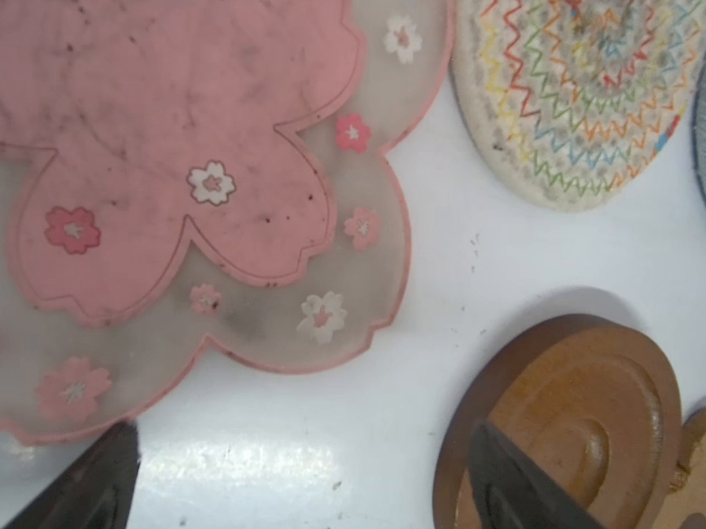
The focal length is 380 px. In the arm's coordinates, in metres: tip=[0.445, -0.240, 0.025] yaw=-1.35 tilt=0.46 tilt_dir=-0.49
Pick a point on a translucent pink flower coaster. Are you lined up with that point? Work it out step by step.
Translucent pink flower coaster: pixel (159, 76)
Spot straight below the gripper: (283, 412)
Gap right in the picture ~ -0.029 m
Gap up in the picture ~ 0.083 m
Picture right, in the arm's axes = (cos(yaw), sin(yaw)) = (cos(-1.35), sin(-1.35)) = (0.219, -0.976)
Picture up, in the arm's axes = (-sin(yaw), cos(yaw)) = (0.976, 0.219)
Move = gap right * picture right + gap up * picture up = -0.029 * (0.219, -0.976) + 0.083 * (0.976, 0.219) = (0.075, 0.046) m
Goal = tip + move = (0.445, -0.240) + (0.075, 0.046) = (0.520, -0.194) m
Length of the move = sqrt(0.075**2 + 0.046**2) = 0.088 m
Lined up (within 0.02 m)? 0.088 >= 0.02, so no
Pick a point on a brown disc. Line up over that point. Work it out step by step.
Brown disc: pixel (577, 389)
Spot straight below the gripper: (283, 412)
Gap right in the picture ~ 0.103 m
Gap up in the picture ~ -0.006 m (measured parallel to the ground, though from here the point appears above the landing spot)
Picture right, in the arm's axes = (cos(yaw), sin(yaw)) = (cos(-1.35), sin(-1.35)) = (0.219, -0.976)
Picture up, in the arm's axes = (-sin(yaw), cos(yaw)) = (0.976, 0.219)
Move = gap right * picture right + gap up * picture up = 0.103 * (0.219, -0.976) + (-0.006) * (0.976, 0.219) = (0.017, -0.102) m
Goal = tip + move = (0.445, -0.240) + (0.017, -0.102) = (0.462, -0.342) m
Length of the move = sqrt(0.017**2 + (-0.102)**2) = 0.103 m
Lined up before moving (within 0.02 m)? 0.103 >= 0.02, so no
